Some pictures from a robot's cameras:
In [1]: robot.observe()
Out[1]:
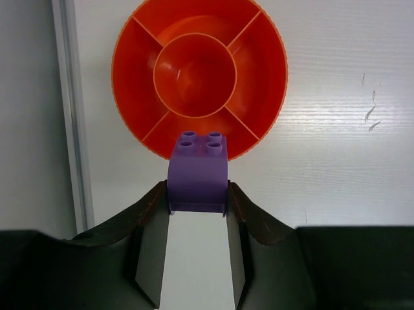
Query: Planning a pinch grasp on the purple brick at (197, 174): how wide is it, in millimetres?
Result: 33 millimetres.
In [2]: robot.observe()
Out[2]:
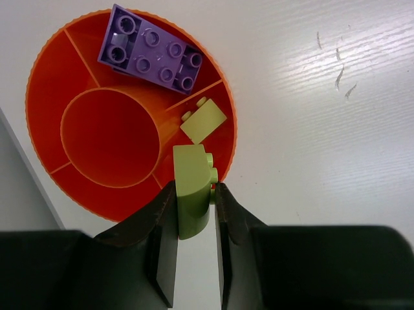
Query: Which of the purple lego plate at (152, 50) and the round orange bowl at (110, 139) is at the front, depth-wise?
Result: The purple lego plate.
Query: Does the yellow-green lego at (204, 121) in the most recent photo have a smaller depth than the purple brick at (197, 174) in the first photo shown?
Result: No.
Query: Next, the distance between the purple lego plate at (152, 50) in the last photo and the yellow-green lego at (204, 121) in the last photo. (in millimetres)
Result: 59 millimetres.
